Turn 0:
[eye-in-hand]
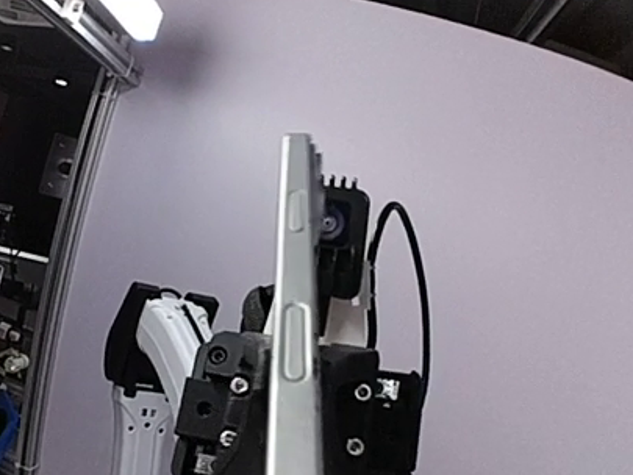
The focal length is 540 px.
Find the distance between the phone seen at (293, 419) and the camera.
roughly 0.075 m
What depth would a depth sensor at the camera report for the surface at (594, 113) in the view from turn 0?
roughly 0.782 m
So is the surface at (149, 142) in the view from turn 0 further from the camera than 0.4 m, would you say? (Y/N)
Y
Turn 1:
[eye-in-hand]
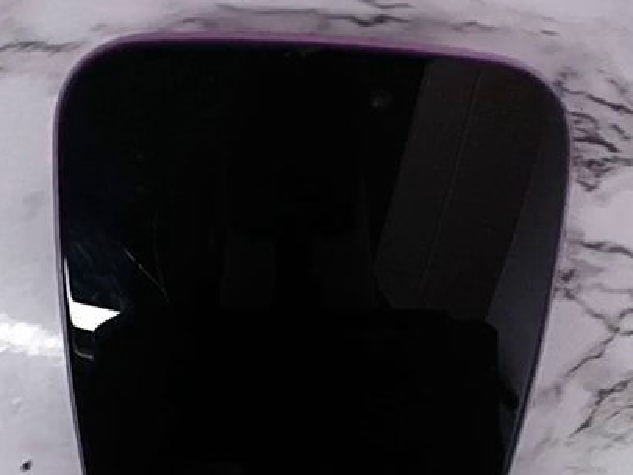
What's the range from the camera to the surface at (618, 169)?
roughly 0.087 m
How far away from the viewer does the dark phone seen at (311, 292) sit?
roughly 0.079 m
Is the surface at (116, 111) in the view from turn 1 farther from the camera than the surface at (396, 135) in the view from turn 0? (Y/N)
N
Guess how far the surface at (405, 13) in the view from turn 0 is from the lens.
roughly 0.796 m
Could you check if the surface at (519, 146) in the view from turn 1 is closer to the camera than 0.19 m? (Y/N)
Y
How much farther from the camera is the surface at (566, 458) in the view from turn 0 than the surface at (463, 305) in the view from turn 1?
0.658 m
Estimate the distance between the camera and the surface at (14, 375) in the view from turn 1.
roughly 0.087 m
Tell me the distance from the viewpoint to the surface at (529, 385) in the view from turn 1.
roughly 0.089 m
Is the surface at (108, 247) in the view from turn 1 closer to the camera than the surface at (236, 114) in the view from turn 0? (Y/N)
Y
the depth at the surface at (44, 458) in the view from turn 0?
roughly 0.743 m
